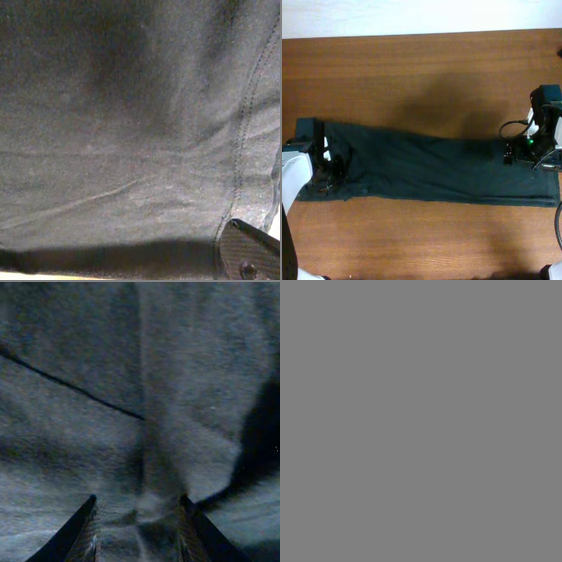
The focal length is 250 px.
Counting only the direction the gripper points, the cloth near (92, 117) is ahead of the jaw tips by 0.043 m.
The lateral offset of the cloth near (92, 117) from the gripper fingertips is 0.006 m to the left.
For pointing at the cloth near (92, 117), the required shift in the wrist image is up.
